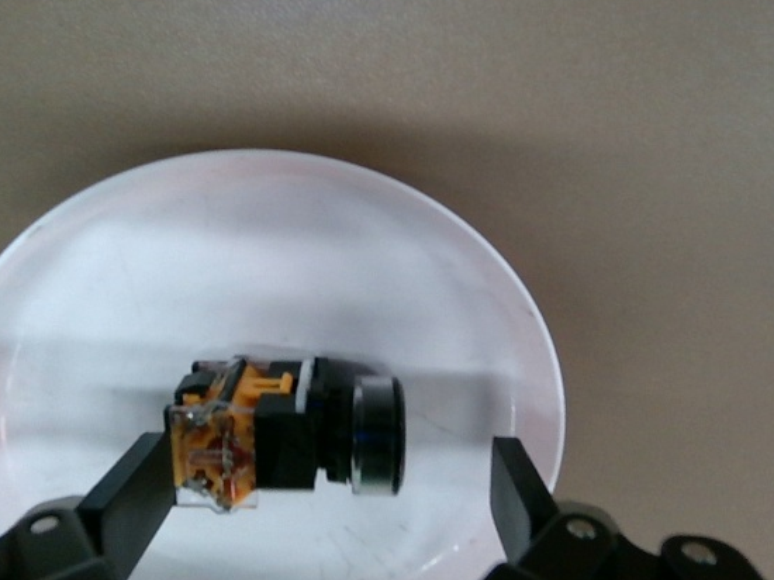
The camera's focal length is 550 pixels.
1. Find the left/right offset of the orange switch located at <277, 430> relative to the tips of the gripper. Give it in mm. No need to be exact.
Left by 15 mm
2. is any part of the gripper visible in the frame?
Yes, both black fingers.
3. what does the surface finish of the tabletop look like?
It's a plain tan surface with a fine, slightly grainy look.
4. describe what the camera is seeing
A black and orange switch-like component with a clear plastic section lies in a round white dish on a tan surface, with black gripper fingers on either side.
